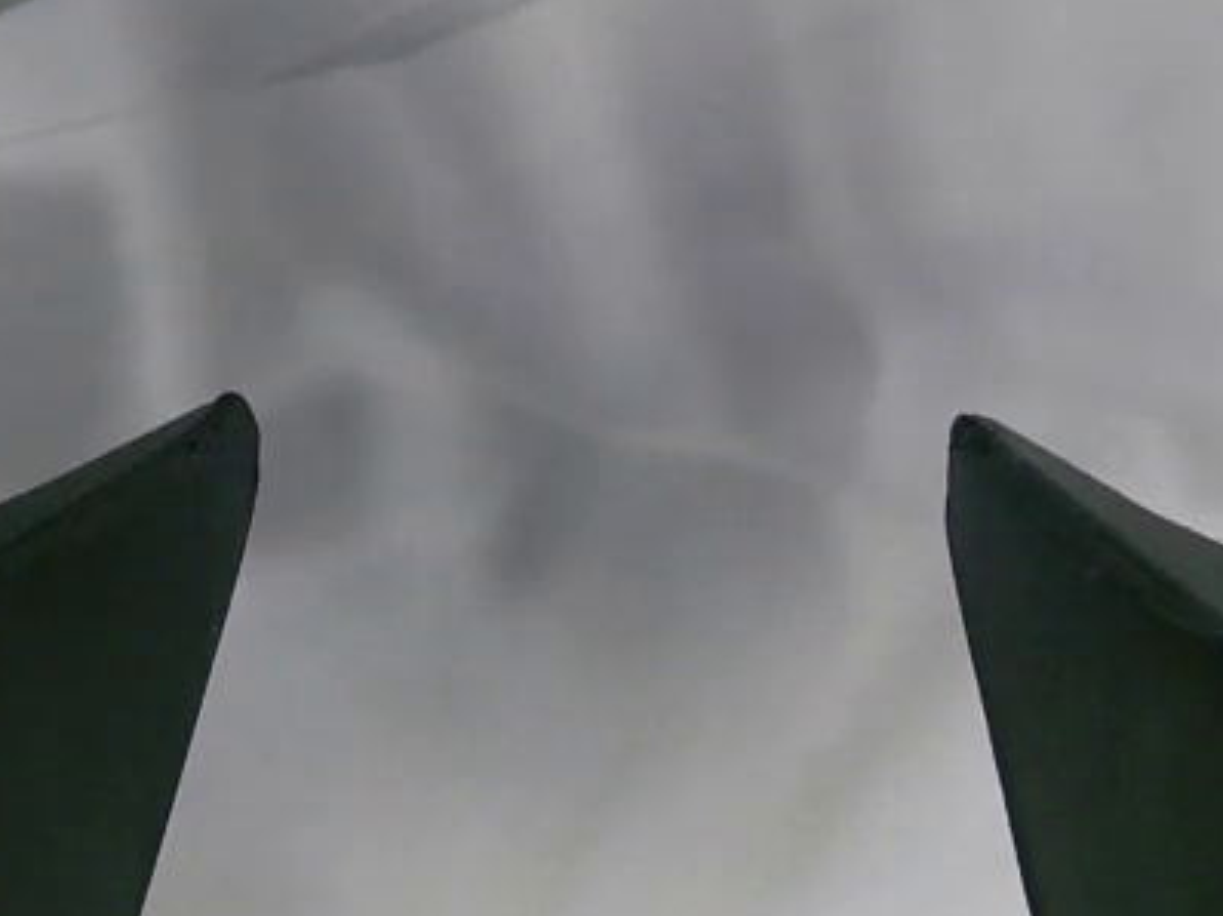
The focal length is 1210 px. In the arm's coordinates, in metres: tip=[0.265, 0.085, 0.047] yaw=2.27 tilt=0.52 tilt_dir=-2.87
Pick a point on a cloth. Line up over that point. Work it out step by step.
Cloth: pixel (1067, 23)
Spot straight below the gripper: (547, 308)
Gap right in the picture: about 0.079 m
Gap up in the picture: about 0.042 m
Picture right, in the arm's axes = (cos(yaw), sin(yaw)) = (cos(2.27), sin(2.27)) = (-0.644, 0.765)
Picture up, in the arm's axes = (-sin(yaw), cos(yaw)) = (-0.765, -0.644)
Move = gap right * picture right + gap up * picture up = 0.079 * (-0.644, 0.765) + 0.042 * (-0.765, -0.644) = (-0.083, 0.033) m
Goal = tip + move = (0.265, 0.085) + (-0.083, 0.033) = (0.182, 0.118) m
Length of the move = sqrt((-0.083)^2 + 0.033^2) = 0.089 m
Lined up before moving (within 0.02 m)? 0.089 >= 0.02, so no
